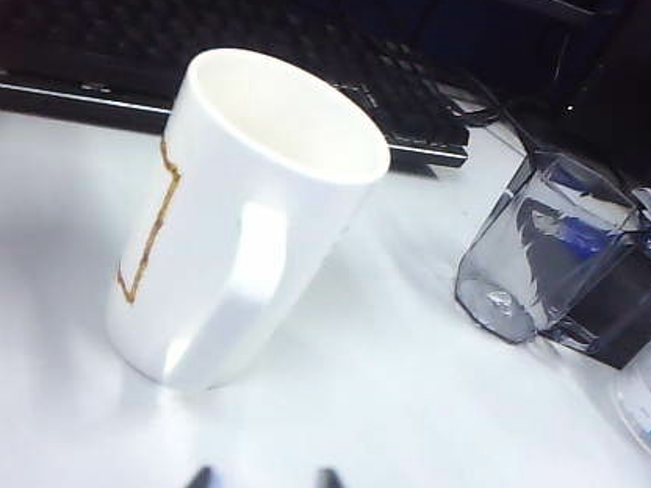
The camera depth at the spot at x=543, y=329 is 44.7 centimeters.
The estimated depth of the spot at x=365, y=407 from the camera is 34.5 centimeters.
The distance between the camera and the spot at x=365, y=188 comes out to 25.4 centimeters.
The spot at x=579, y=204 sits 39.9 centimeters from the camera.
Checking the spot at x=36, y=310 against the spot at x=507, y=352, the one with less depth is the spot at x=36, y=310.
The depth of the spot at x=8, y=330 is 28.5 centimeters.
